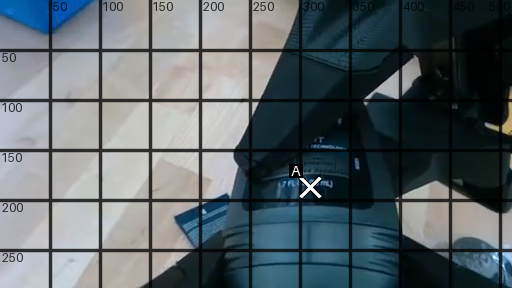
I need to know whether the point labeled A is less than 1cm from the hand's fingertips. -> no
